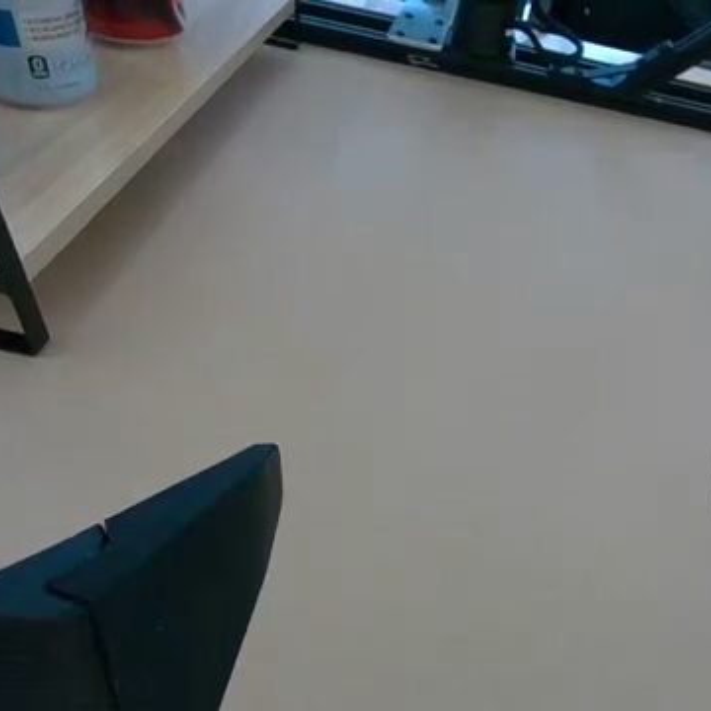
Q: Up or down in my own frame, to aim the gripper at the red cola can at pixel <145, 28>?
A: up
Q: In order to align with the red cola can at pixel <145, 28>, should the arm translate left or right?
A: left
